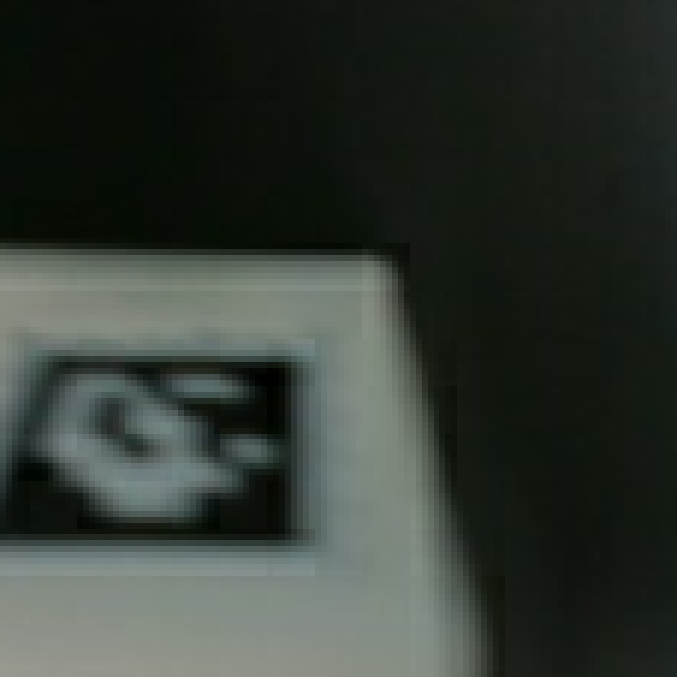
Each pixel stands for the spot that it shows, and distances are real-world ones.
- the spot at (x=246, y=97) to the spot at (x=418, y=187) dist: 1.7 centimetres
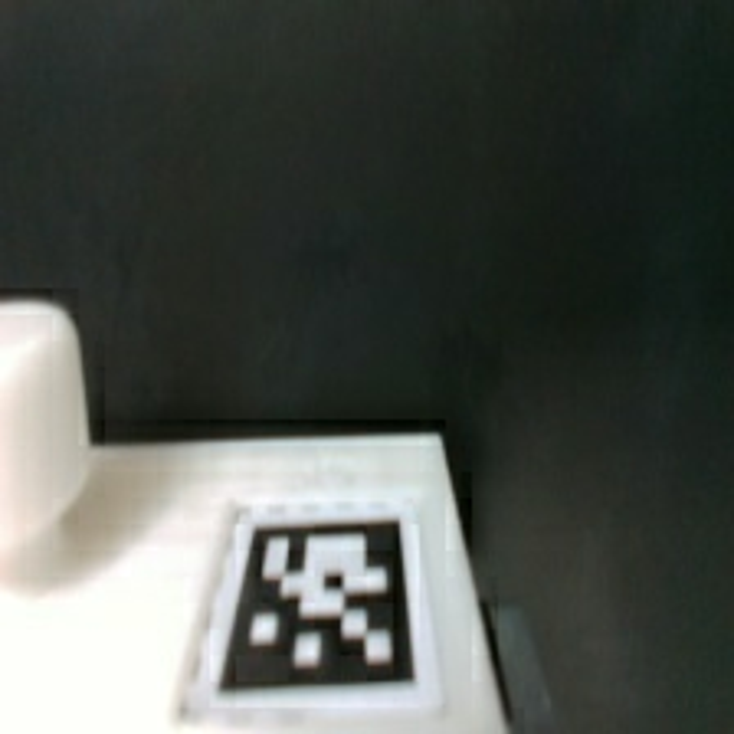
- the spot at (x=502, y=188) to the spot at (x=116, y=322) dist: 6.5 centimetres
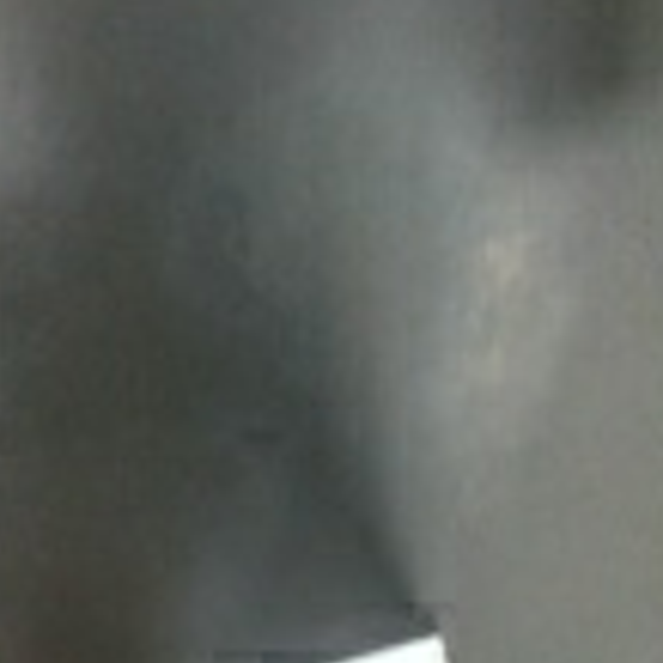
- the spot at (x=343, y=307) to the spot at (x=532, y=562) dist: 3.4 centimetres
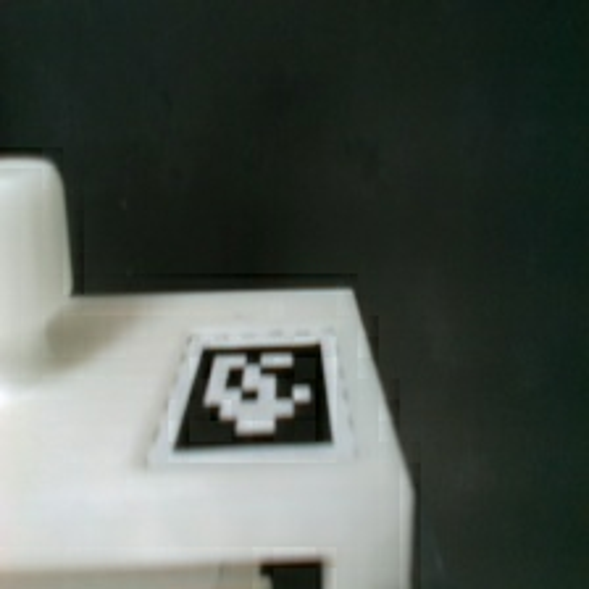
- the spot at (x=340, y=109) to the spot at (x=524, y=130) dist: 5.8 centimetres
